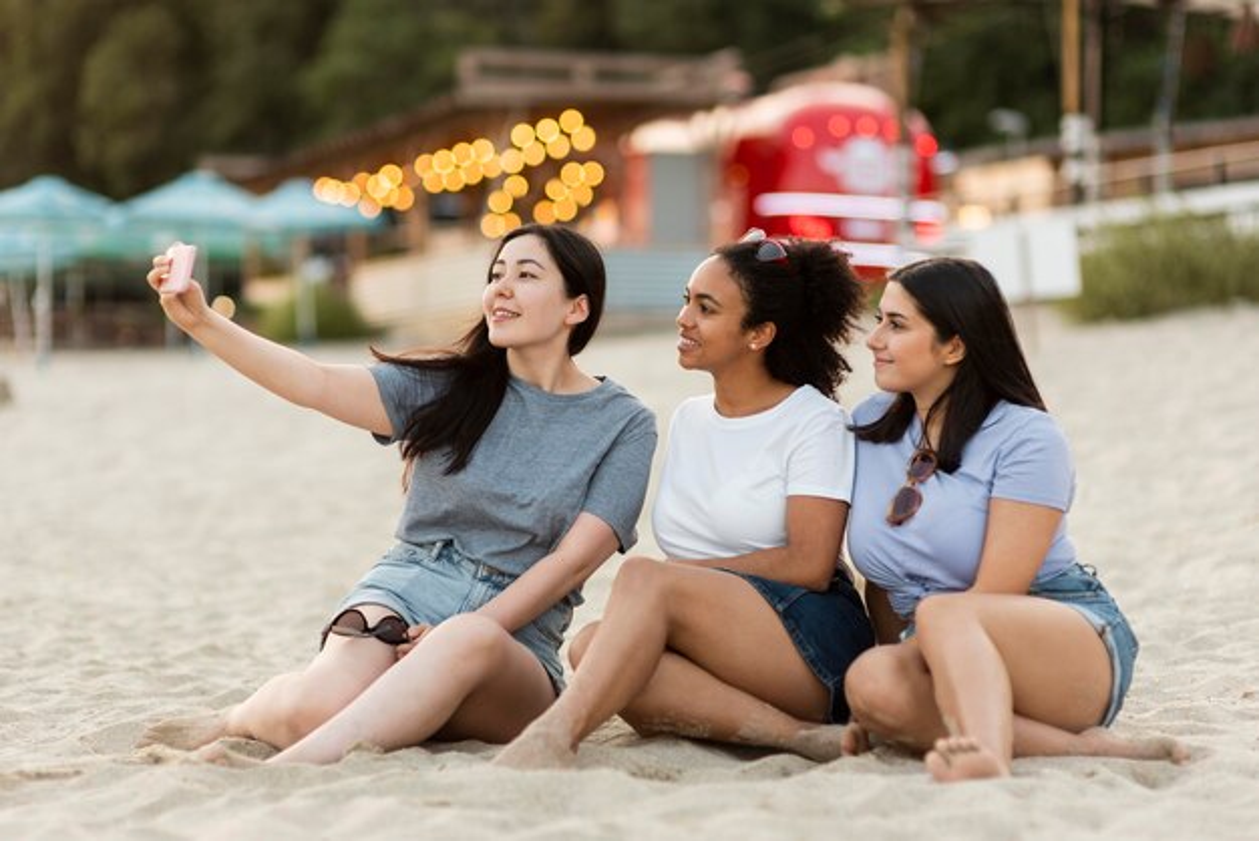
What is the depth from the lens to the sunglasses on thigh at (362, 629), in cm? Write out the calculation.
Edge pixels: (322, 630), (409, 628)
Real span parallel to the image plane ≈ 18.8 cm
Apparent span = √((409 − 322)² + (630 − 628)²) = 87 px
Focal length ≈ 1730 px
Depth = focal length × real span / apparent span = 1730 × 18.8 / 87 = 373.8 cm
